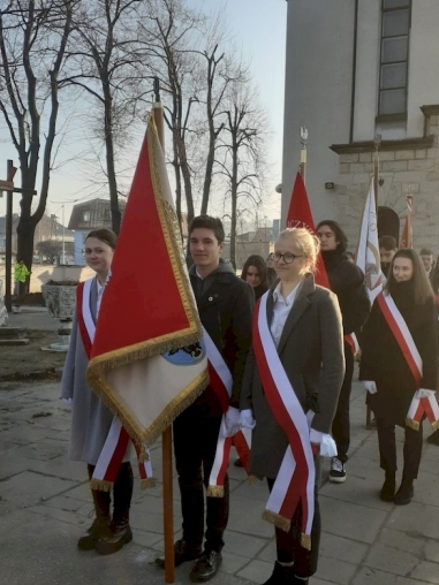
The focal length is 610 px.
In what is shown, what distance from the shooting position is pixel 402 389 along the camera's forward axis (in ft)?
14.4

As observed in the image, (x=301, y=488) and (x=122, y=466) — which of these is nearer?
(x=301, y=488)

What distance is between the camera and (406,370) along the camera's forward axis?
4.41 metres

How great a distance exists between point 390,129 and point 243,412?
52.1 ft

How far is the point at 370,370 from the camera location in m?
4.61

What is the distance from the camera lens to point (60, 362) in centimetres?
1031

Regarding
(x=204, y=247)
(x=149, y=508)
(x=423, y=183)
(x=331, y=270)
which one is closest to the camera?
(x=204, y=247)

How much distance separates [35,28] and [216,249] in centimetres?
872

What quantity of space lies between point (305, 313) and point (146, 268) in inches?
34.6

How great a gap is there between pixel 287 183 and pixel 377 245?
1222 cm

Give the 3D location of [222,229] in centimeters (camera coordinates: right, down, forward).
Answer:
(2, -36, 349)

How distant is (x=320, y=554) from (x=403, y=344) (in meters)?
1.61

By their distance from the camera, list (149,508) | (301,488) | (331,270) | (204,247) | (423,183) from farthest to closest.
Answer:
(423,183) → (331,270) → (149,508) → (204,247) → (301,488)

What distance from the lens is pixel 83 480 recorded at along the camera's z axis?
15.9 feet

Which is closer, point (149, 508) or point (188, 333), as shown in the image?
point (188, 333)

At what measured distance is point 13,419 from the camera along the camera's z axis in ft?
22.0

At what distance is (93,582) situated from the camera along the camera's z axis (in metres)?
3.27

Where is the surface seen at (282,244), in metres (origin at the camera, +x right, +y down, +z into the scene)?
(0.32, -0.24, 3.02)

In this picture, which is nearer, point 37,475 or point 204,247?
point 204,247

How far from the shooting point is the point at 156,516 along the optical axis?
4.19 meters

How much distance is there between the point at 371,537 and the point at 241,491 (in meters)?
1.16

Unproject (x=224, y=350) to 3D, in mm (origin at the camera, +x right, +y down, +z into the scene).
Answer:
(27, 329, 3430)

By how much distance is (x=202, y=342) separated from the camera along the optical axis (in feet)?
10.8
